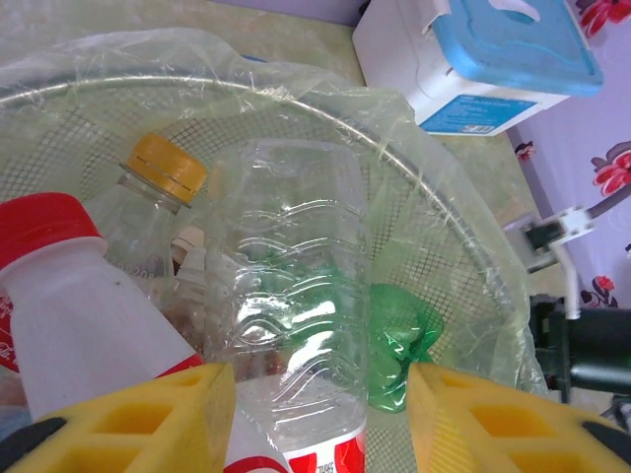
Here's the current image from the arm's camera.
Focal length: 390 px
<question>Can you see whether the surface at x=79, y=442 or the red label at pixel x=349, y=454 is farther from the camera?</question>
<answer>The red label at pixel x=349, y=454</answer>
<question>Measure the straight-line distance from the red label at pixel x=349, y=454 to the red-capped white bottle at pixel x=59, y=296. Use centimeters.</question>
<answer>11.1 cm</answer>
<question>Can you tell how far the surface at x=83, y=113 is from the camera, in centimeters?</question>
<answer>12.6 cm</answer>
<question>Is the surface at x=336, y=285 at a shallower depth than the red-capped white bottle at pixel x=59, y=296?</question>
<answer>No</answer>
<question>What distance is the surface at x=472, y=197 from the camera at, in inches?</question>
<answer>7.4 in</answer>
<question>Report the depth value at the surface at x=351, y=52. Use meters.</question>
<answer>0.621 m</answer>
